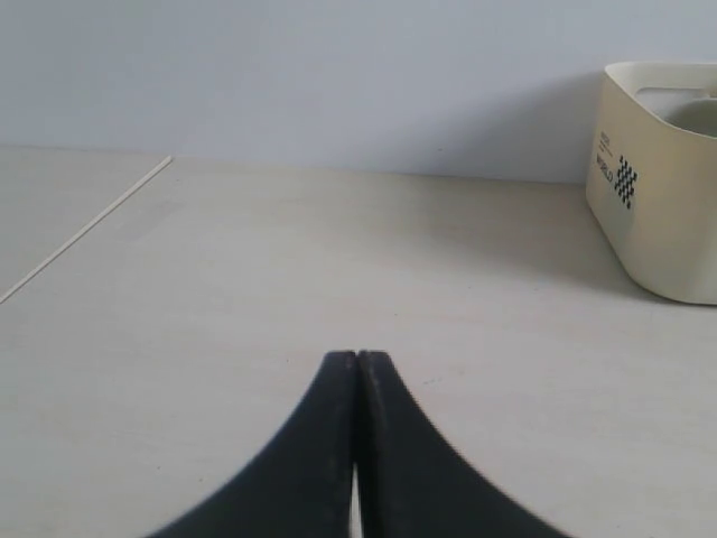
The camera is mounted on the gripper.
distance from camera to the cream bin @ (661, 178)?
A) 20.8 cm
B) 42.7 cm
B)
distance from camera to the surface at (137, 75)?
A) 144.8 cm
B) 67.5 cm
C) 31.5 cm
B)
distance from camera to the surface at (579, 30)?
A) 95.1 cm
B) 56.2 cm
B)
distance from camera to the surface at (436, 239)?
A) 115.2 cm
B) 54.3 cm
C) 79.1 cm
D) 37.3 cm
B)
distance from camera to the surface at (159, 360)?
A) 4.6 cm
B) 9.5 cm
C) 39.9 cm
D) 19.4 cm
C)
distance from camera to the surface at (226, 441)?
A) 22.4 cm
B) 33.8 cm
B)
